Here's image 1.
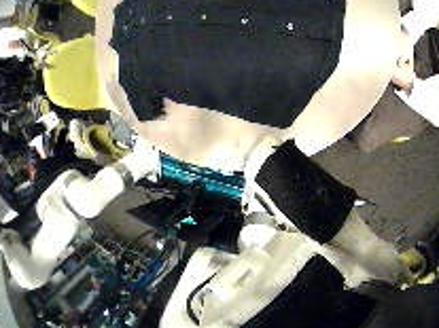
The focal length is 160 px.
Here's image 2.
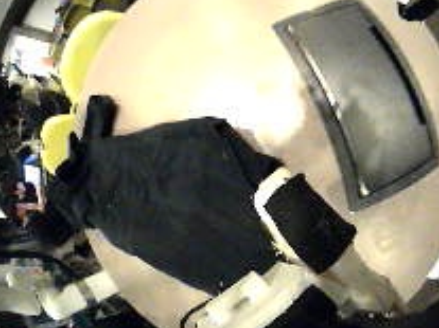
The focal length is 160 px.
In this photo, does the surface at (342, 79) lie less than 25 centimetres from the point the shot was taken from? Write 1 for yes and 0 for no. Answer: 1
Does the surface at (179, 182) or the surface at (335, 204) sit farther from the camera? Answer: The surface at (179, 182)
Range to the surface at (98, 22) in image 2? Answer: 34.4 centimetres
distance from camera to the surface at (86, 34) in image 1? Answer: 115.6 centimetres
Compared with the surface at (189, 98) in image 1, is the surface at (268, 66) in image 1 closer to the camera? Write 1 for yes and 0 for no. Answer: 1
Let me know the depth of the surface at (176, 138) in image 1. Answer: 43.7 centimetres
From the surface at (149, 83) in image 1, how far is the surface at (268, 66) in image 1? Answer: 30.8 centimetres
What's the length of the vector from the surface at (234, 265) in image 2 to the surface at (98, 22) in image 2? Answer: 80.5 centimetres
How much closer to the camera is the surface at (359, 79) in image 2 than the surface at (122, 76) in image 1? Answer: 28.0 centimetres
